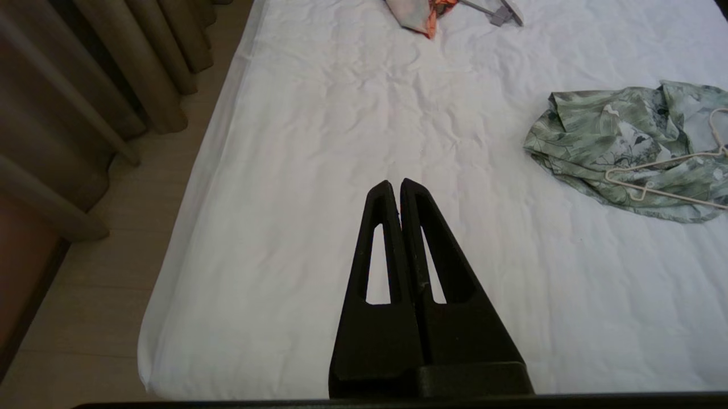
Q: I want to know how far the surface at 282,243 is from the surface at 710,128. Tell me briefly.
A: 0.801m
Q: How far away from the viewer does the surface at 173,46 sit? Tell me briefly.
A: 1.342m or so.
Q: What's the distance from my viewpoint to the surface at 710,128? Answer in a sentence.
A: It's roughly 0.674m from the lens.
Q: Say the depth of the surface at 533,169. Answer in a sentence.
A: The depth is 0.673m.
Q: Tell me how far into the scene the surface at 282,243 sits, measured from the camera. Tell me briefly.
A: About 0.582m.
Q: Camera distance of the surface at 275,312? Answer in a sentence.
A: It's roughly 0.527m from the lens.
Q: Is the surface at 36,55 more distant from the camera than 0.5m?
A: yes
